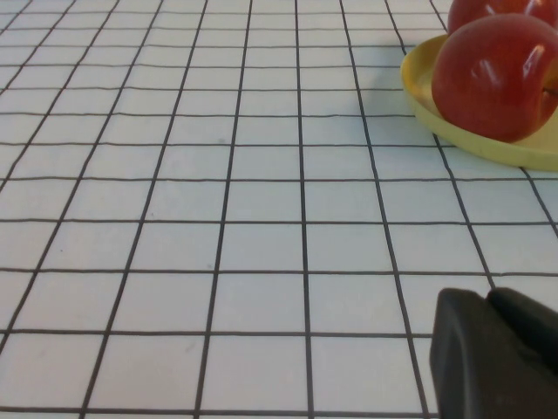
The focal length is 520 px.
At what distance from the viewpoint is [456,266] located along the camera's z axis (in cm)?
28.6

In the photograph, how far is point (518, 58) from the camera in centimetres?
31.8

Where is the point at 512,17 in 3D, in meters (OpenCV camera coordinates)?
(0.148, -0.125, 0.333)

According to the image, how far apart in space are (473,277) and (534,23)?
0.167 meters

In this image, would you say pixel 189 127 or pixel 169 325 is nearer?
pixel 169 325

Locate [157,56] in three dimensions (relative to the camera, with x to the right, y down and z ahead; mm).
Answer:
(-105, -143, 472)

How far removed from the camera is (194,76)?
0.447 m

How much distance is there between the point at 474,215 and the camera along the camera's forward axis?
1.033ft

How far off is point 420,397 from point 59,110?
332mm

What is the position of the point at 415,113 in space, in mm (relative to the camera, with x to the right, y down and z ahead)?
(100, -74, 379)

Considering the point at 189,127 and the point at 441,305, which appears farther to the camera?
the point at 189,127

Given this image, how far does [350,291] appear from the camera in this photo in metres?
0.275

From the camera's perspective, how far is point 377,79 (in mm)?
436

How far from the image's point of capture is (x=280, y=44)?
1.603ft

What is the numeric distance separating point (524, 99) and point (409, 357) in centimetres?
18.2

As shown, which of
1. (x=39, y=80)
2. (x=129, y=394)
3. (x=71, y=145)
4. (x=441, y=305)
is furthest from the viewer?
(x=39, y=80)

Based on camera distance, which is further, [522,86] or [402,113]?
[402,113]

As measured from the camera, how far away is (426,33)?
0.496 meters

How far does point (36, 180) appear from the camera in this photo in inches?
13.71

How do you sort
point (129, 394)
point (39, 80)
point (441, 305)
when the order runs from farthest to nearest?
point (39, 80), point (129, 394), point (441, 305)

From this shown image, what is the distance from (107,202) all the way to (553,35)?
293 mm

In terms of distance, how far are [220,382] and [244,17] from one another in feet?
1.328

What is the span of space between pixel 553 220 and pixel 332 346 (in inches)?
6.24
